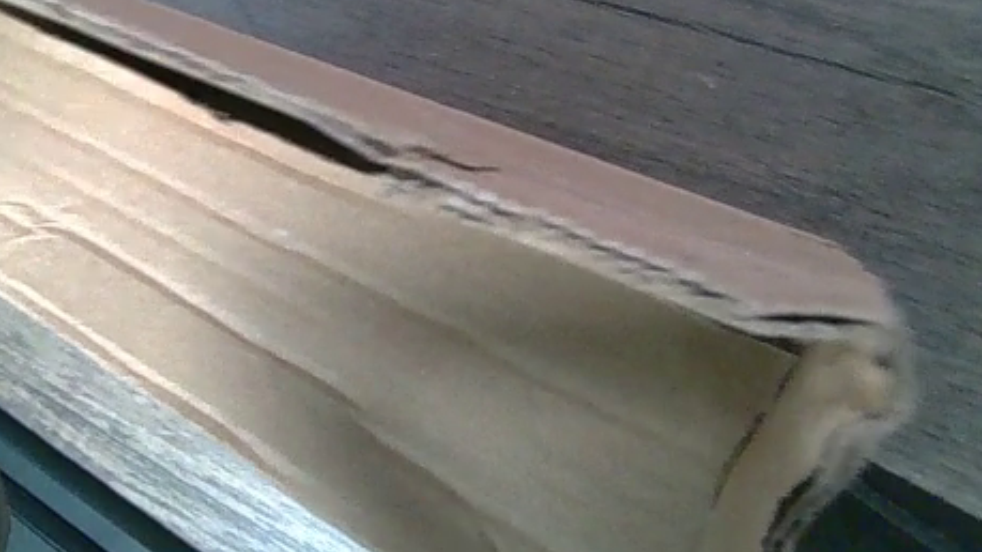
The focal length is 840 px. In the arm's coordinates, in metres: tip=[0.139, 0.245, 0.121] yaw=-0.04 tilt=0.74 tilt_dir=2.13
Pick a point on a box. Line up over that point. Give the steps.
Box: at (572, 386)
Spot straight below the gripper: (436, 468)
Offset right in the image ≈ 0.018 m
Offset up in the image ≈ 0.012 m
Image right, in the arm's axes = (cos(yaw), sin(yaw)) = (cos(-0.04), sin(-0.04)) = (0.999, -0.040)
Image up, in the arm's axes = (-sin(yaw), cos(yaw)) = (0.040, 0.999)
Move = offset right · image right + offset up · image up = 0.018 · (0.999, -0.040) + 0.012 · (0.040, 0.999) = (0.018, 0.011) m
Target = tip + move = (0.139, 0.245) + (0.018, 0.011) = (0.157, 0.256) m
Length of the move = √(0.018² + 0.011²) = 0.021 m
Lined up before moving (within 0.02 m)? 0.021 ≥ 0.02, so no
